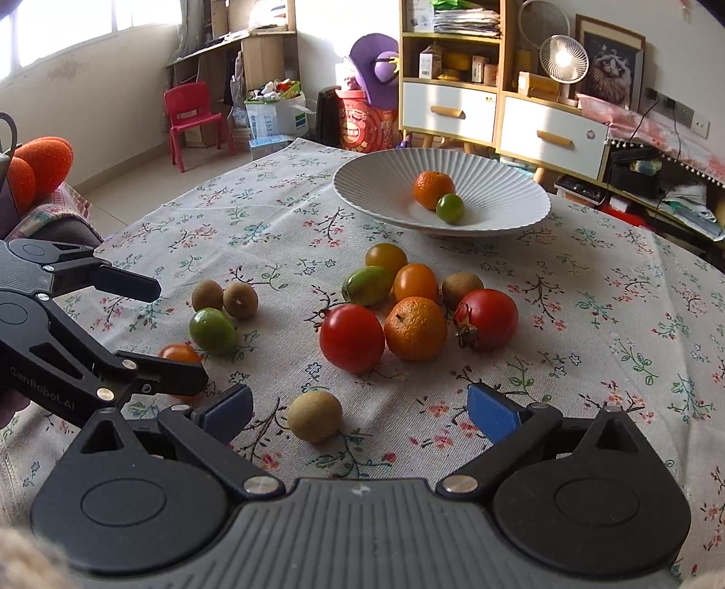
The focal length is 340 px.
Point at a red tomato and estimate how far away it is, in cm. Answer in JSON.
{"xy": [352, 338], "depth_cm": 17.6}
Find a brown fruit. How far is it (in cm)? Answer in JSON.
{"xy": [314, 416], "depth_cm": 14.9}
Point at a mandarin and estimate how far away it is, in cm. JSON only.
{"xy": [415, 328], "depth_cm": 17.7}
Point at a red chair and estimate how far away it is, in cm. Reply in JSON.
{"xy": [193, 120], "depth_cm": 156.9}
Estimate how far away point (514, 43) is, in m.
0.80
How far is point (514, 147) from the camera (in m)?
0.96
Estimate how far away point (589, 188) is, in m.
0.90
